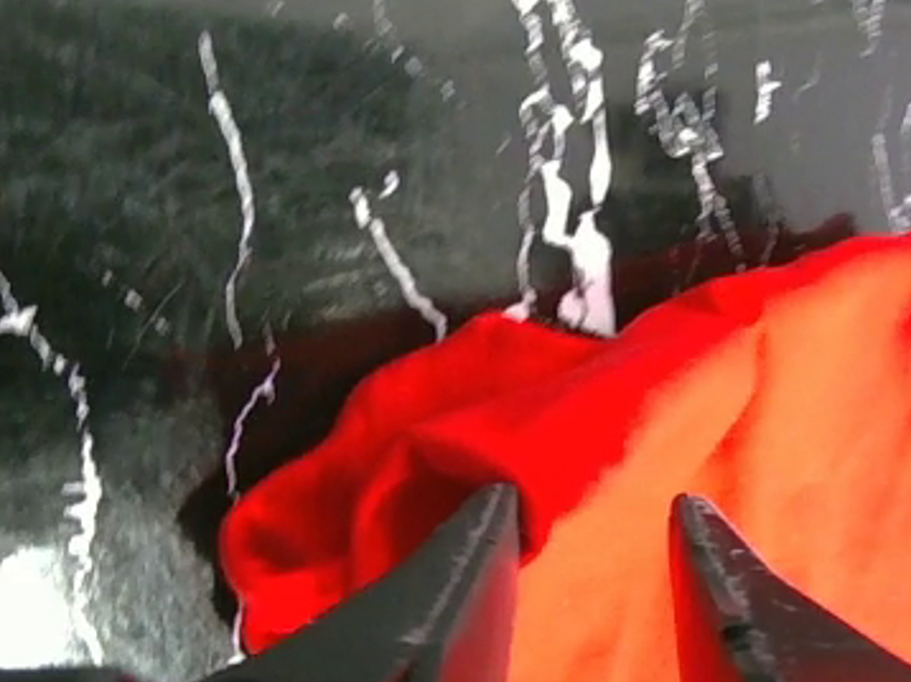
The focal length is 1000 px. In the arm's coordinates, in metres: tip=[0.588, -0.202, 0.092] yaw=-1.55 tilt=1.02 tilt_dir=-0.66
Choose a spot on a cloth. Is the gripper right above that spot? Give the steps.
Cloth: at (782, 393)
Where the gripper would land: (394, 460)
Gap right in the picture: about 0.107 m
Gap up in the picture: about 0.004 m
Picture right, in the arm's axes = (cos(yaw), sin(yaw)) = (cos(-1.55), sin(-1.55)) = (0.021, -1.000)
Picture up, in the arm's axes = (-sin(yaw), cos(yaw)) = (1.000, 0.021)
Move = gap right * picture right + gap up * picture up = 0.107 * (0.021, -1.000) + 0.004 * (1.000, 0.021) = (0.006, -0.107) m
New position = tip + move = (0.588, -0.202) + (0.006, -0.107) = (0.594, -0.309) m
Length of the move = sqrt(0.006^2 + (-0.107)^2) = 0.107 m
Lined up (within 0.02 m)? 0.107 >= 0.02, so no
